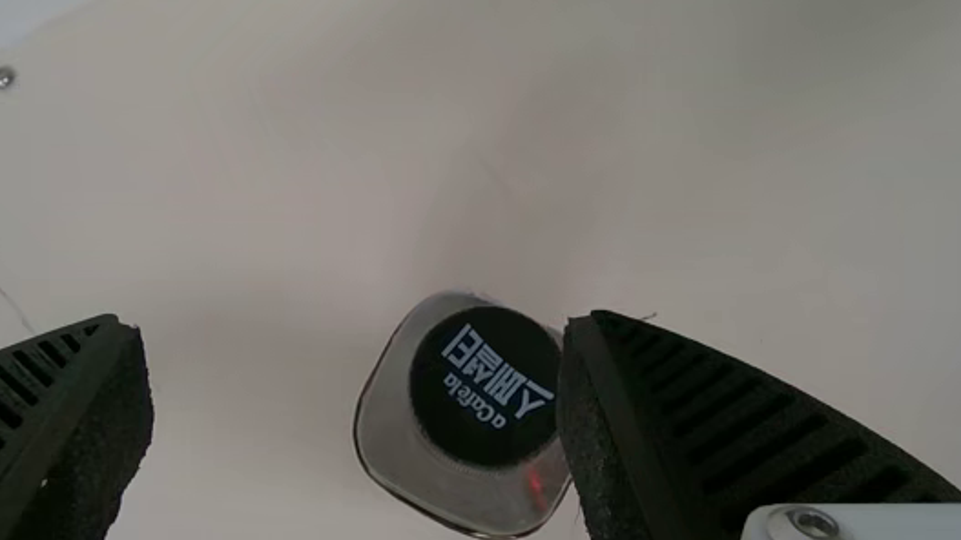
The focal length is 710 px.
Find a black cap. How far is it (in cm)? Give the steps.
Position in the image: (484, 373)
Edge pixels: (485, 307), (485, 467)
Span in pixels = 467 - 307 = 160 px
Real span ≈ 3.7 cm
Depth = focal length × real span / span in pixels = 710 × 3.7 / 160 = 16.4 cm
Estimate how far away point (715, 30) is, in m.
0.382
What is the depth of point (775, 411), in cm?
9.0
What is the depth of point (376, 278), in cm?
34.9
